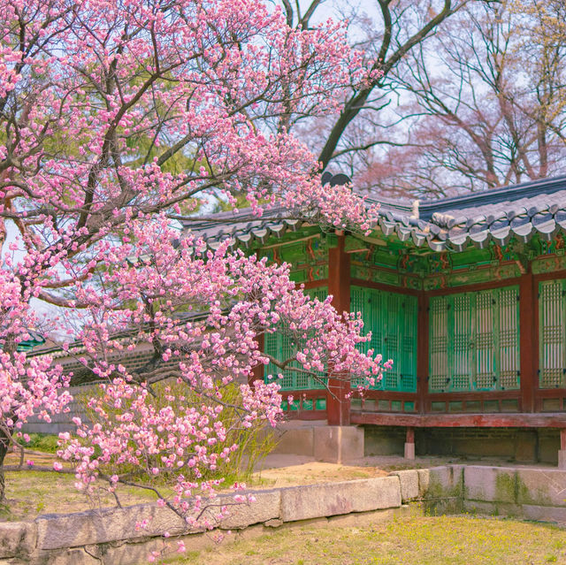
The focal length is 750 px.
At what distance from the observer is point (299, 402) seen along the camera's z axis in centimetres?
1117

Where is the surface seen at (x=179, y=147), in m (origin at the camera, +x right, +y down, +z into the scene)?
(-1.01, -1.31, 7.25)

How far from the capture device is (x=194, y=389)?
19.6 ft

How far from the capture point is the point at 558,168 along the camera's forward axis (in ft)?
69.2

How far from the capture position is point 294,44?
26.6ft

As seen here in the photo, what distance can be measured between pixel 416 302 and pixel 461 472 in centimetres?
352

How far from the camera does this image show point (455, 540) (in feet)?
22.7

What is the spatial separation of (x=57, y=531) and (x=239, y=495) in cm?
156

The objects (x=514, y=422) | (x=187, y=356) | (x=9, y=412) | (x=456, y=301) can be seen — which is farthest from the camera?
(x=456, y=301)

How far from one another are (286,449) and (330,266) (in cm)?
270

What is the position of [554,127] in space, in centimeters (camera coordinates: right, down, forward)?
(717, -408, 1969)

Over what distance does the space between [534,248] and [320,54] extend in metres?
4.28

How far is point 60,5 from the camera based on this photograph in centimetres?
664

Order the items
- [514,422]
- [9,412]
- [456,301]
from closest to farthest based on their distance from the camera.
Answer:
[9,412] → [514,422] → [456,301]

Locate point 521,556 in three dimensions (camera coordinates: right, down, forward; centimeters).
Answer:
(202, 232, 633)

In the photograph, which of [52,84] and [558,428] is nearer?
[52,84]

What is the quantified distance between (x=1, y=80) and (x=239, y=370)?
3.09 meters

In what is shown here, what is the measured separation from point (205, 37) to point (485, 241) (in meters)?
4.50

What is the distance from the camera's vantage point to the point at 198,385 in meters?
6.36

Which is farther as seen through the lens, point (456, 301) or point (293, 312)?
point (456, 301)

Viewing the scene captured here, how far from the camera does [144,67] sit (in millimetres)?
7094

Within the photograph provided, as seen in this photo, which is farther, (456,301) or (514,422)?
(456,301)

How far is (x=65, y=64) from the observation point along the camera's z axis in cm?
692
